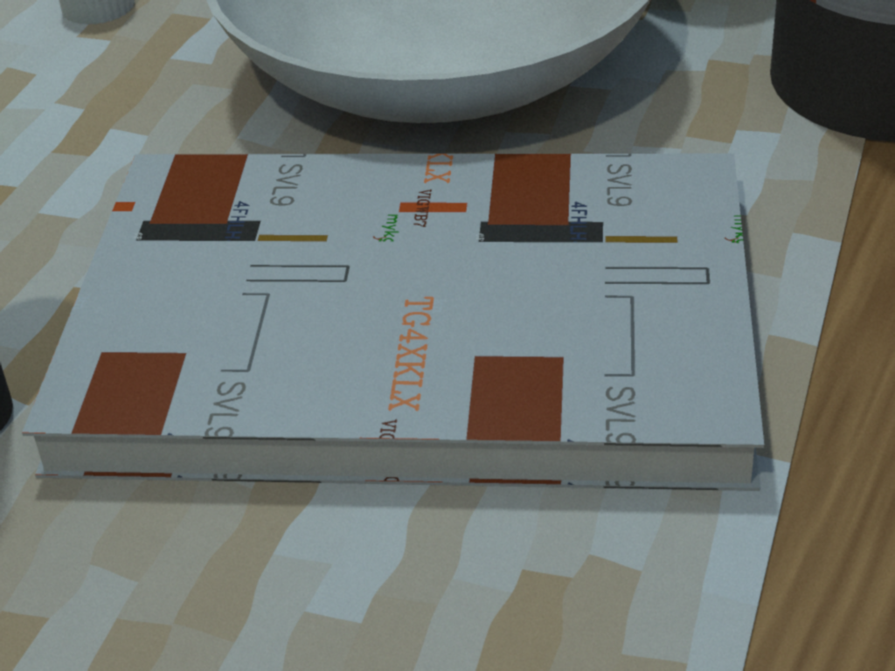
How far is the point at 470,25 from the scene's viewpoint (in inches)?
21.59

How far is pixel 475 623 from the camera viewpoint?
1.158 ft

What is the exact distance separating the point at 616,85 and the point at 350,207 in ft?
0.388

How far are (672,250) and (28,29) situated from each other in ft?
0.886

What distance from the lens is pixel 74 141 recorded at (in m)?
0.513

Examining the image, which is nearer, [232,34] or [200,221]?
[200,221]

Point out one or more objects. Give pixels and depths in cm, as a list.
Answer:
- book (412, 324): 40.9 cm

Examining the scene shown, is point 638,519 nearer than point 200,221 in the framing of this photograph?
Yes

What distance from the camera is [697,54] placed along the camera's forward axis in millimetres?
533

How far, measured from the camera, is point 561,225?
438mm

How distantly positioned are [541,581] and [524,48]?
231 mm

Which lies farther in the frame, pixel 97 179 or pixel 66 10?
pixel 66 10

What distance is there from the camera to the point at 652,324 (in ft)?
1.326

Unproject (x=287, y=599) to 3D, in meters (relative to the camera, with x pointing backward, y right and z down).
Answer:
(-0.361, -0.036, 0.060)

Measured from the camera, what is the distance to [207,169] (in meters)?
0.469

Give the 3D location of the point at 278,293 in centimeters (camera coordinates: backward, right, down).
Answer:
(-42.2, -4.5, -1.1)

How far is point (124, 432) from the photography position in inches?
15.12

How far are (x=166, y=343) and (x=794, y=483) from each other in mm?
161
